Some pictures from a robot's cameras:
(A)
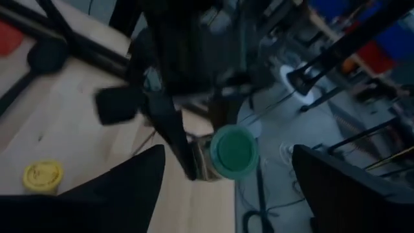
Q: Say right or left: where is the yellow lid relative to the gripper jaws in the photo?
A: Left
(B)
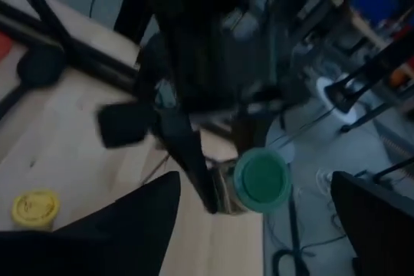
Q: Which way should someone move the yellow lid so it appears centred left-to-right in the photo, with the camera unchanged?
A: Right
